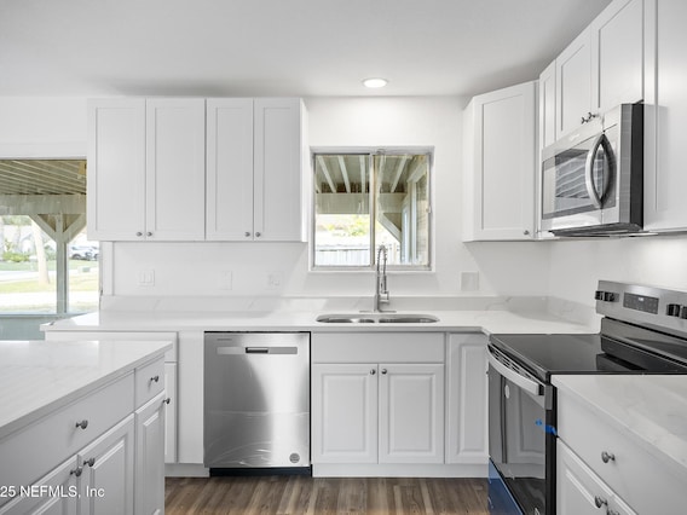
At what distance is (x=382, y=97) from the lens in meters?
3.23

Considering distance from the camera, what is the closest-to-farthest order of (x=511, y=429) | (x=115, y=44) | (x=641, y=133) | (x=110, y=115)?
(x=641, y=133), (x=511, y=429), (x=115, y=44), (x=110, y=115)

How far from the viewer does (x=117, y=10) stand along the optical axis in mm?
2126

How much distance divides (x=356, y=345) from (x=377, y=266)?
26.5 inches

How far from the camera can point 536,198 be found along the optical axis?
2654 millimetres

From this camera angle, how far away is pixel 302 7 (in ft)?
6.82

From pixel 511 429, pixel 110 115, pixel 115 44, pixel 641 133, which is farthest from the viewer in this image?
pixel 110 115

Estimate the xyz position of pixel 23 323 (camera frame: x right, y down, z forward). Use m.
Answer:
(-2.32, 0.48, 3.49)

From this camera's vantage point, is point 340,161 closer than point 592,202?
No

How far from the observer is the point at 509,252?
3192 millimetres

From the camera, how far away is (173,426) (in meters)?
2.67

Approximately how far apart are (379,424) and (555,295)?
4.77ft

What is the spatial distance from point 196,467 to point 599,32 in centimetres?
298

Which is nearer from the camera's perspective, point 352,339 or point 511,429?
point 511,429

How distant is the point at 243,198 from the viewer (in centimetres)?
295

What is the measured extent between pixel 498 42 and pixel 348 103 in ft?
3.74

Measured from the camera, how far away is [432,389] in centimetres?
261

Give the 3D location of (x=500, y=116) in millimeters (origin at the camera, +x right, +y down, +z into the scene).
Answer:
(936, -841, 2774)

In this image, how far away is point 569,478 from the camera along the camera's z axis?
140 centimetres

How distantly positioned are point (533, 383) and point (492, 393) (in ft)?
2.07

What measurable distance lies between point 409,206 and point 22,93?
279 centimetres

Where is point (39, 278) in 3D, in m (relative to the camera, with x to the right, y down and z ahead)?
(-2.19, 0.15, 3.46)

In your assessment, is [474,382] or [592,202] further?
[474,382]
